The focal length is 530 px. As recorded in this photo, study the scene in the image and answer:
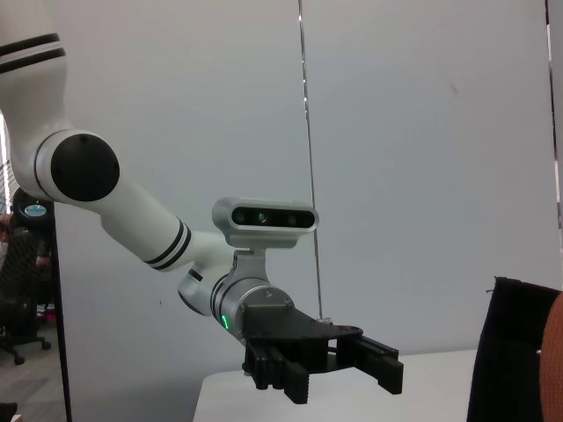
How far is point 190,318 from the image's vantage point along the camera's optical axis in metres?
0.85

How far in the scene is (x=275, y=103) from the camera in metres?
0.84

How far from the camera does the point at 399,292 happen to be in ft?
2.92

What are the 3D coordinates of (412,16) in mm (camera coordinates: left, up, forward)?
(-198, 312, 855)

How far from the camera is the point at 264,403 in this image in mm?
737

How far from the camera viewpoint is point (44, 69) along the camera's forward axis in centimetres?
42.1

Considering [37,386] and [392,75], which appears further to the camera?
[37,386]

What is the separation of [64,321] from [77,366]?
0.245 feet

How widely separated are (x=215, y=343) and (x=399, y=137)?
0.45 m

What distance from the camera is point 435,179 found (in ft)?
2.89

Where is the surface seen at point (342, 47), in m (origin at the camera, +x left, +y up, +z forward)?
(-0.087, 0.261, 0.848)

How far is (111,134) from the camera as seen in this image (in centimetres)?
82.3

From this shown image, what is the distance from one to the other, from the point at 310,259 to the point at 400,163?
21.6 cm

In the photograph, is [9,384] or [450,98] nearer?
[450,98]

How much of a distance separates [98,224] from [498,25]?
710 mm

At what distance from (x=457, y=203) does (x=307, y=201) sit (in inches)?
9.91

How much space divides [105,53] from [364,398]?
63.1 centimetres

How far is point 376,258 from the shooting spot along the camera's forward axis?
882 mm

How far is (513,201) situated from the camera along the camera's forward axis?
2.938 feet

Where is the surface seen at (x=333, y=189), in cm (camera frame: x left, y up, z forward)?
(-7.5, 3.7, 86.4)

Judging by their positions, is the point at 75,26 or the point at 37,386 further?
the point at 37,386
